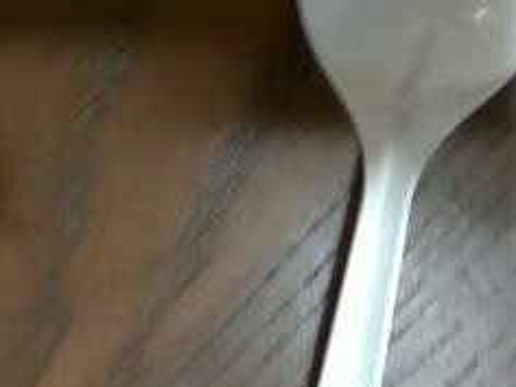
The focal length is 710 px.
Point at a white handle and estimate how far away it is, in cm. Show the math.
Location: (355, 350)
Opposite edges: (324, 352), (381, 364)
Apparent size = √((381 − 324)² + (364 − 352)²) = 58 px
Physical size ≈ 1.0 cm
Distance from the camera = focal length × physical size / apparent size = 710 × 1.0 / 58 = 12.2 cm
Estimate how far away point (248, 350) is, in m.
0.126
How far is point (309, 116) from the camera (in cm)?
11.0
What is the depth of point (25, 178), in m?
0.114
